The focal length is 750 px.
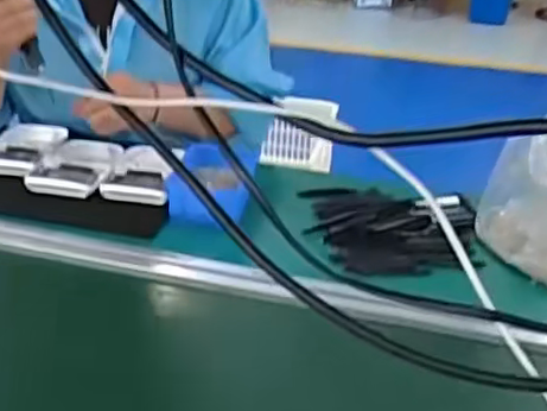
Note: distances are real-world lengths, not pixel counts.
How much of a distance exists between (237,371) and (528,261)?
1.148 ft

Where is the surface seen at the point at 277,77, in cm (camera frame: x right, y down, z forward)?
(0.5, -19.5, 114.5)

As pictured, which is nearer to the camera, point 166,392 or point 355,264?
point 166,392

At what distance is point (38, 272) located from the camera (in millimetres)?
797

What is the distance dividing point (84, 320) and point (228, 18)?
49.4 cm

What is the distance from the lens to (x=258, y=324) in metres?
0.776

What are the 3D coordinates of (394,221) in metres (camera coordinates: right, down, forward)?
(0.147, 0.019, 0.929)

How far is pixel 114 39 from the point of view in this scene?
1.051 m

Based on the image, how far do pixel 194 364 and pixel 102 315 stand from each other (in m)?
0.114

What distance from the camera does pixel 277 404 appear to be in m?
0.754

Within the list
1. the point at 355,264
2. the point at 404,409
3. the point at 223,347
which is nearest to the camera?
the point at 404,409

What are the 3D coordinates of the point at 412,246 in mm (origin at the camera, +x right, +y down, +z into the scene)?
(160, 47, 883)

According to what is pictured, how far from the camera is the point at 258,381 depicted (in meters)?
0.764

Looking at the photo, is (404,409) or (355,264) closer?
(404,409)

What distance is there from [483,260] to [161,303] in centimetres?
36.9

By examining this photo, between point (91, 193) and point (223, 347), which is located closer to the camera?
point (223, 347)

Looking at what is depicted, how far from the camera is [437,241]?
883 mm

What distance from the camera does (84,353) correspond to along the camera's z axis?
79.4cm

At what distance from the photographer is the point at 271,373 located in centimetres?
76.1

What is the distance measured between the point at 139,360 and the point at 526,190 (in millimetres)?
464

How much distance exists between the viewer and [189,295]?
0.799 metres

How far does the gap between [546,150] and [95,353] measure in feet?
1.721

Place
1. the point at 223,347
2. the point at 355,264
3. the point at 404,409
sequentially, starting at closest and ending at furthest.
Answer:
the point at 404,409, the point at 223,347, the point at 355,264
